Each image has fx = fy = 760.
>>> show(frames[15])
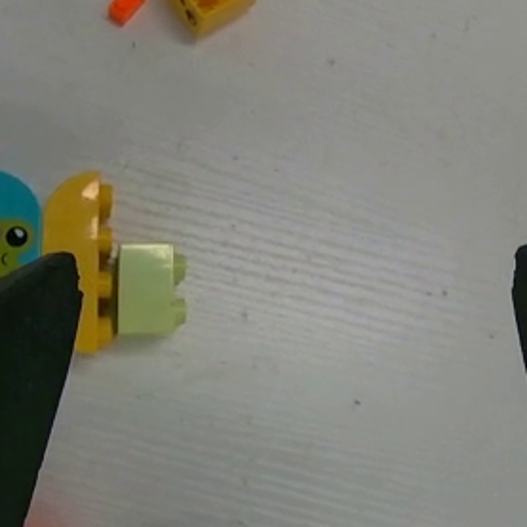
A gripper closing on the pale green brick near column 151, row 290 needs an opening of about 2.1 centimetres.
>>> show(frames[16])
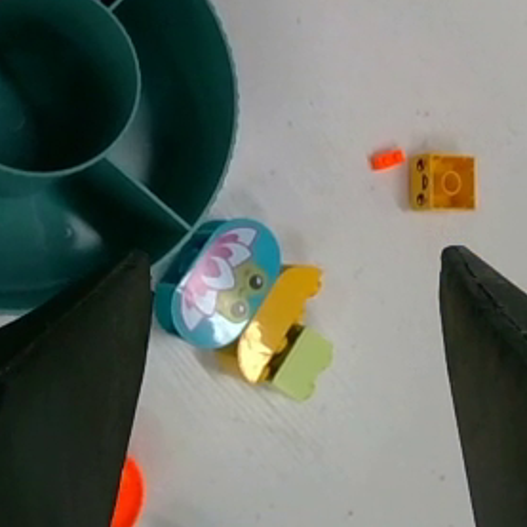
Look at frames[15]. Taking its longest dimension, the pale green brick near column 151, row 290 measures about 3.2 centimetres.
